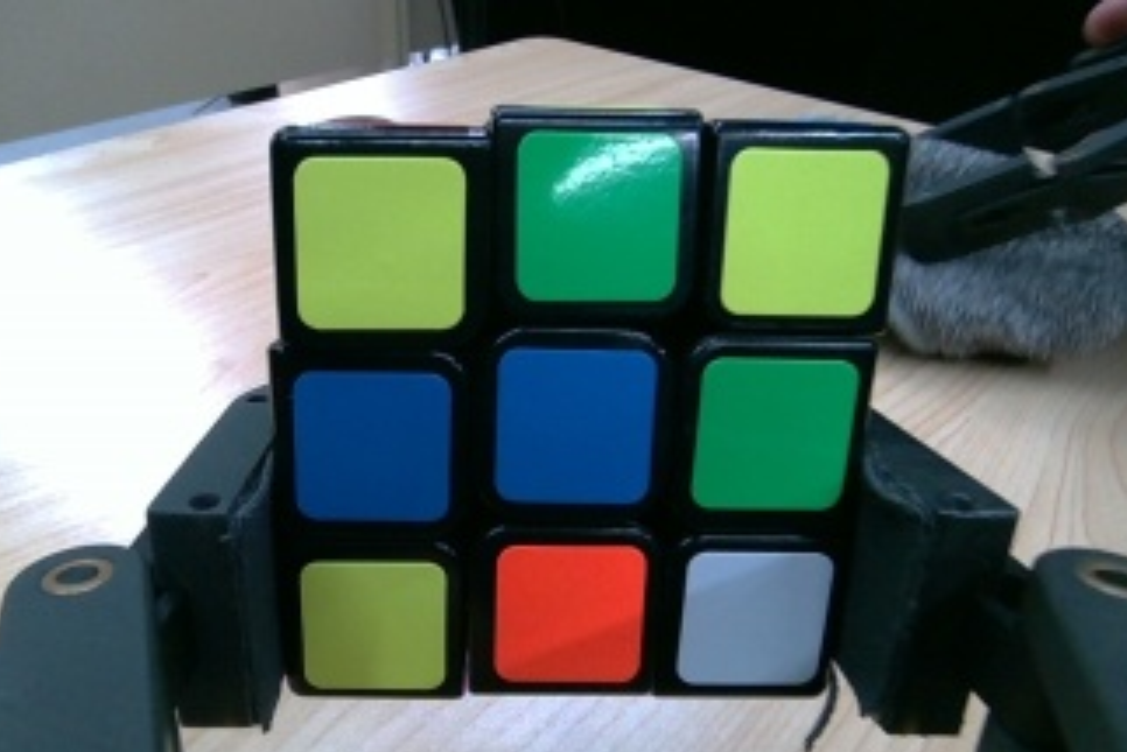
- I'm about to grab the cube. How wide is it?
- 6.3 cm
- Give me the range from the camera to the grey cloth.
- 24.4 cm
